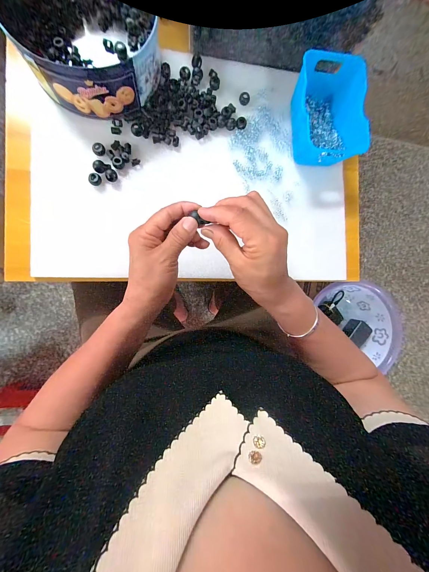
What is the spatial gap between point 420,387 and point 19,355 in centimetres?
168.3

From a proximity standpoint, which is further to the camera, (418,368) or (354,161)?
(418,368)

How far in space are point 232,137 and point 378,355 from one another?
723mm

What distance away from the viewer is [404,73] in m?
0.96

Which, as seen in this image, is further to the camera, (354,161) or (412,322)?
(412,322)

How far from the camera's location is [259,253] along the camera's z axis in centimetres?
21.0

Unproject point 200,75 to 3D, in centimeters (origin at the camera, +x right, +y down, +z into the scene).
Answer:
(-2.3, -34.3, 36.0)

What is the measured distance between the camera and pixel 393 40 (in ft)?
3.10

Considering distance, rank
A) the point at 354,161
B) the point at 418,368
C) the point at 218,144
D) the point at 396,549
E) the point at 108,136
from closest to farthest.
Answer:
the point at 396,549 < the point at 108,136 < the point at 218,144 < the point at 354,161 < the point at 418,368

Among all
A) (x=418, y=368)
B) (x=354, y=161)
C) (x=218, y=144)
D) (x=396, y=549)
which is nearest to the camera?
(x=396, y=549)

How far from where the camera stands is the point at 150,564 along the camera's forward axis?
11.8 cm

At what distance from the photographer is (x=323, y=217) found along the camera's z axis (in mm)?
393

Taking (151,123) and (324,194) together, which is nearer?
(151,123)

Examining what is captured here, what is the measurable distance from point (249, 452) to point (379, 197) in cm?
119.9

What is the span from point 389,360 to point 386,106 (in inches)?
45.64

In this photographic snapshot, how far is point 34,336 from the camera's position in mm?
791

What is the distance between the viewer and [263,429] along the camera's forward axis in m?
0.18

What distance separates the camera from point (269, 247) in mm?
206

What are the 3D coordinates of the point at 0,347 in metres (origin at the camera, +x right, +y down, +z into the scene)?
(-0.757, 0.216, 0.778)

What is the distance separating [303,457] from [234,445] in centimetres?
5.3

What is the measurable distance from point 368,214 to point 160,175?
3.306 feet

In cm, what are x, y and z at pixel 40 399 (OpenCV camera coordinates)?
(-21.0, 13.7, 26.5)

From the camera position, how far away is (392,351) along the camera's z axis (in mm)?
647
